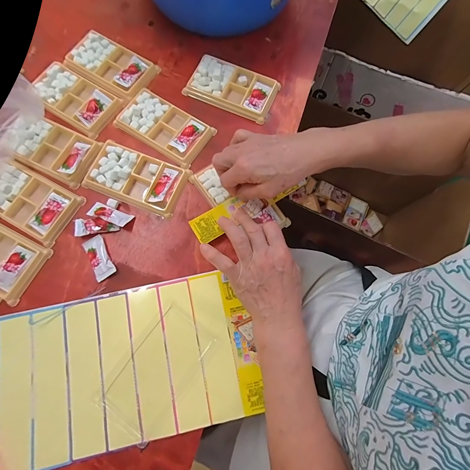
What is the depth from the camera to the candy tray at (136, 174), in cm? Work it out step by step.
Opposite edges: (92, 162), (180, 195)
Actual size parallel to the image plane ≈ 13.3 cm
Size in pixels = √((180 − 92)² + (195 − 162)²) = 94 px
Focal length ≈ 260 px
Distance = focal length × actual size / size in pixels = 260 × 13.3 / 94 = 36.8 cm
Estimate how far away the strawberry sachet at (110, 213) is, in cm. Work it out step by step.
Opposite edges: (91, 207), (130, 222)
Actual size parallel to the image plane ≈ 5.7 cm
Size in pixels = √((130 − 91)² + (222 − 207)²) = 42 px
Distance = focal length × actual size / size in pixels = 260 × 5.7 / 42 = 35.3 cm
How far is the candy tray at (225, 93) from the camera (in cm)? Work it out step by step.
Opposite edges: (192, 73), (271, 104)
Actual size parallel to the image plane ≈ 13.4 cm
Size in pixels = √((271 − 192)² + (104 − 73)²) = 85 px
Distance = focal length × actual size / size in pixels = 260 × 13.4 / 85 = 41.0 cm
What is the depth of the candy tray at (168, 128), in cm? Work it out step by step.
Opposite edges: (126, 105), (201, 151)
Actual size parallel to the image plane ≈ 13.2 cm
Size in pixels = √((201 − 126)² + (151 − 105)²) = 88 px
Distance = focal length × actual size / size in pixels = 260 × 13.2 / 88 = 39.0 cm
